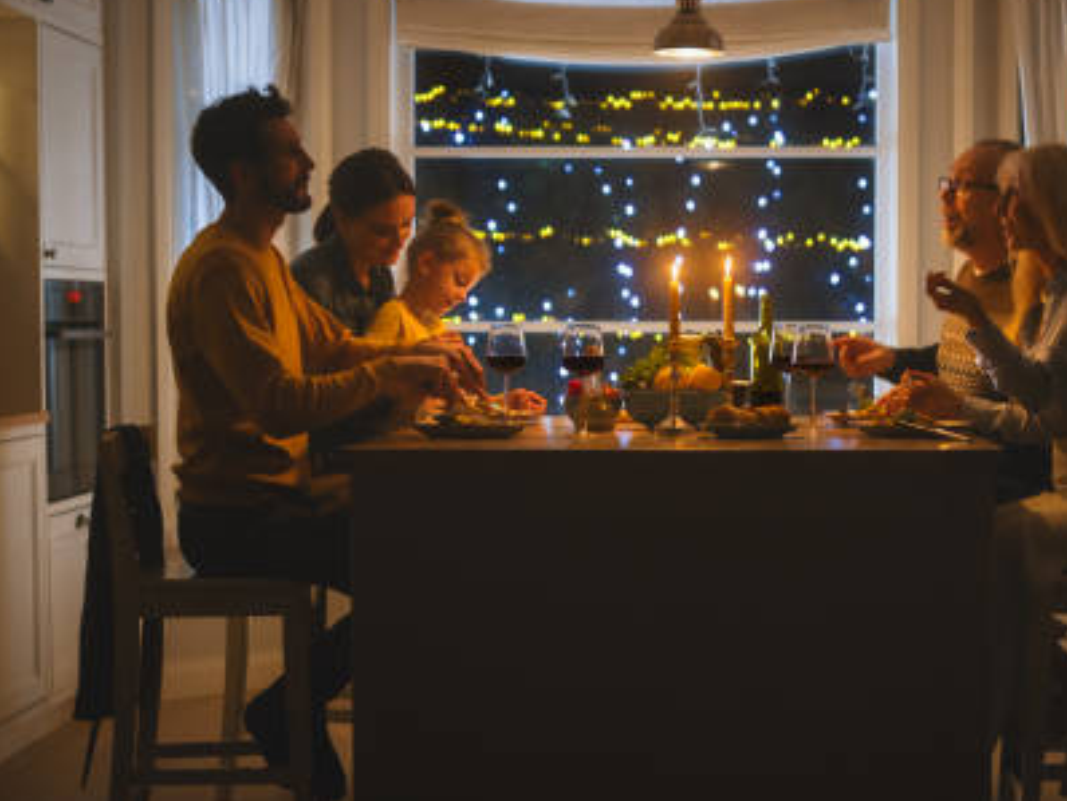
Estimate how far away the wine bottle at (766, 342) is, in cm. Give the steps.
Opposite edges: (767, 291), (766, 406)
Real size ≈ 23.9 cm
Apparent size = √((767 − 766)² + (406 − 291)²) = 115 px
Focal length ≈ 1460 px
Distance = focal length × real size ÷ apparent size = 1460 × 23.9 ÷ 115 = 303.4 cm
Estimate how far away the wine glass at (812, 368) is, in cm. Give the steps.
Opposite edges: (825, 332), (809, 426)
Real size ≈ 19.0 cm
Apparent size = √((825 − 809)² + (426 − 332)²) = 95 px
Distance = focal length × real size ÷ apparent size = 1460 × 19.0 ÷ 95 = 292.0 cm
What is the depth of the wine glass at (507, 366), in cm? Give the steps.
Opposite edges: (506, 324), (506, 413)
Real size ≈ 18.1 cm
Apparent size = 413 − 324 = 89 px
Distance = focal length × real size ÷ apparent size = 1460 × 18.1 ÷ 89 = 296.9 cm
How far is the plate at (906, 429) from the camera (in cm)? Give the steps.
Opposite edges: (856, 428), (968, 433)
Real size ≈ 21.5 cm
Apparent size = √((968 − 856)² + (433 − 428)²) = 112 px
Distance = focal length × real size ÷ apparent size = 1460 × 21.5 ÷ 112 = 280.3 cm
